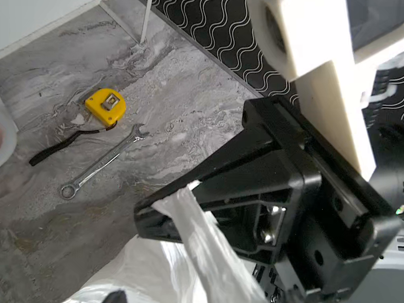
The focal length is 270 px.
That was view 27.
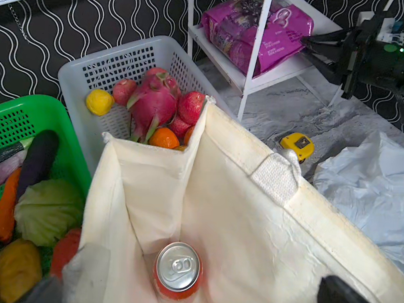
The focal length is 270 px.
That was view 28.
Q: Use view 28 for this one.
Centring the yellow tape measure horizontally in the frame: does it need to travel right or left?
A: left
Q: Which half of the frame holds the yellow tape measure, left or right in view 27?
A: left
